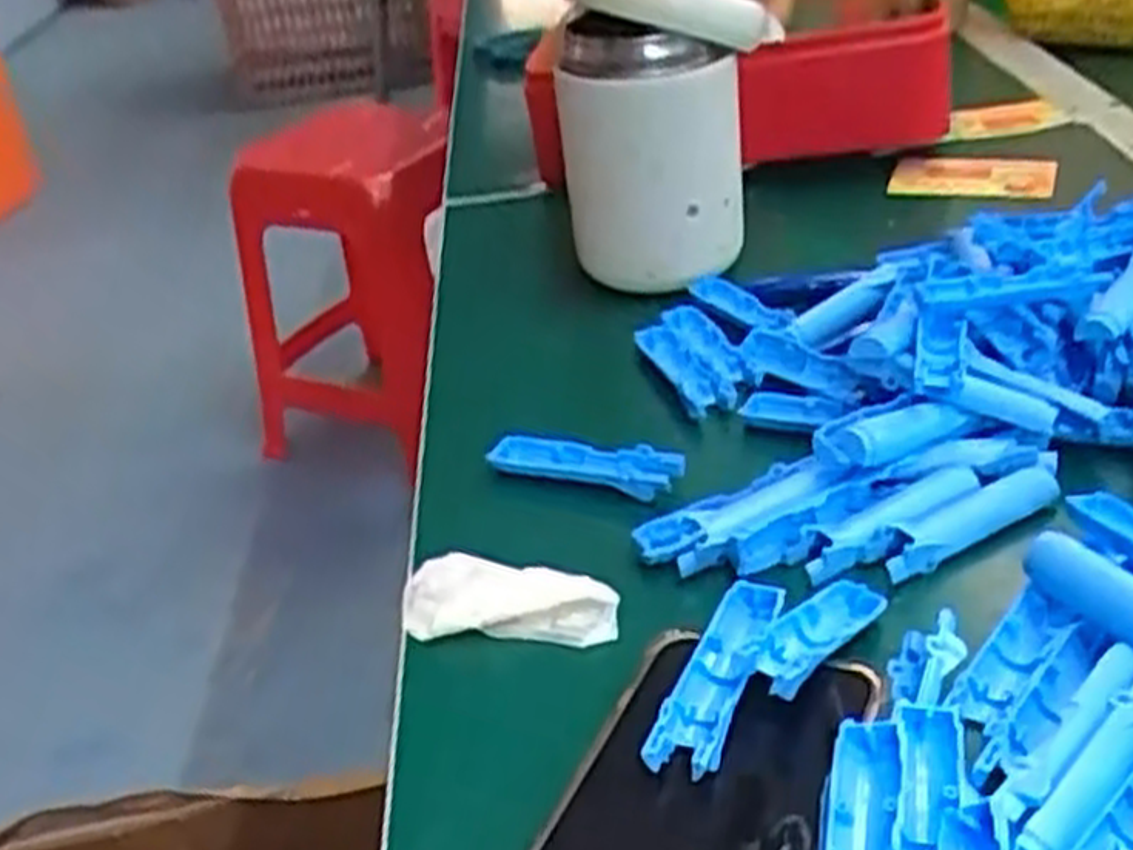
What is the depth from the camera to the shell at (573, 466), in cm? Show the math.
Opposite edges: (498, 441), (680, 478)
Real size across the line of sight ≈ 7.3 cm
Size in the image = √((680 - 498)² + (478 - 441)²) = 186 px
Focal length ≈ 1210 px
Distance = focal length × real size / size in the image = 1210 × 7.3 / 186 = 47.5 cm
